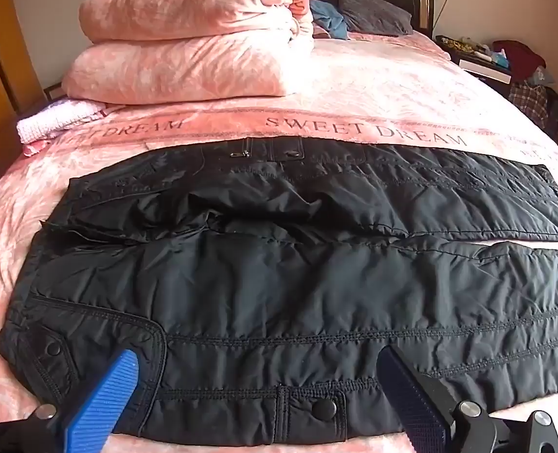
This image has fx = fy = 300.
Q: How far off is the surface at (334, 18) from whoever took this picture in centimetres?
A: 122.4 centimetres from the camera.
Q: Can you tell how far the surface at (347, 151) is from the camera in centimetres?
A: Maybe 42.0 centimetres.
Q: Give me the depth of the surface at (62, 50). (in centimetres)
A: It's about 146.7 centimetres away.
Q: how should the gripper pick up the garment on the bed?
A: Pinch a good fold of the fabric firmly and lift slowly, since the material looks slick and could slip.
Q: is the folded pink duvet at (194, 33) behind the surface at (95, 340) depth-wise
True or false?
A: true
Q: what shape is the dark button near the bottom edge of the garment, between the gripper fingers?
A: It's round.
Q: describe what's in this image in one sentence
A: A pair of black padded pants lies spread out on a pink bed, with folded pink bedding behind it and two gripper fingers at the bottom edge.
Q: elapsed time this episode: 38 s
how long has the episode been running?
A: It's been running for 38 s.
